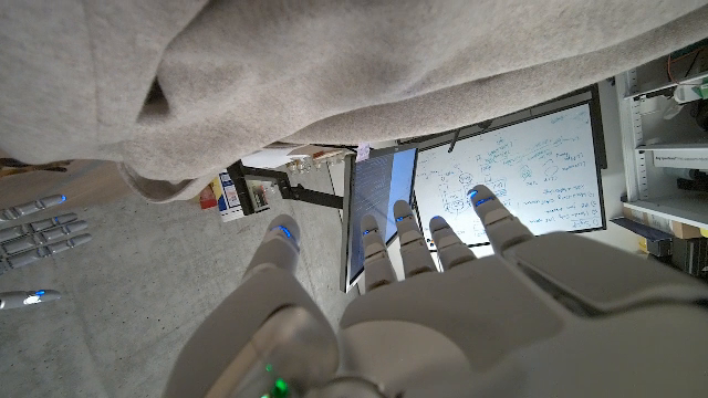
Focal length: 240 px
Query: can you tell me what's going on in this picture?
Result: a robot hand with pale fingers is in front of a monitor and a whiteboard covered in writing, with light greyish-beige fabric across the top and shelves off to the right.
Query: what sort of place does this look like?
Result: it looks like an indoor workspace or lab with a bare grey concrete-looking surface.
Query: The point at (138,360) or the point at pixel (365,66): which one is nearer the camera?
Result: the point at pixel (365,66)
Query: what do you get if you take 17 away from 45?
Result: 45 minus 17 is 28.
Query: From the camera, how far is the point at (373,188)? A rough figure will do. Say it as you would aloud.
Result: thirty inches
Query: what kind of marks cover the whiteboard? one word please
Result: handwriting
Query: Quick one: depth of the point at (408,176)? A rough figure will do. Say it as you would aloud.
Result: forty-four inches
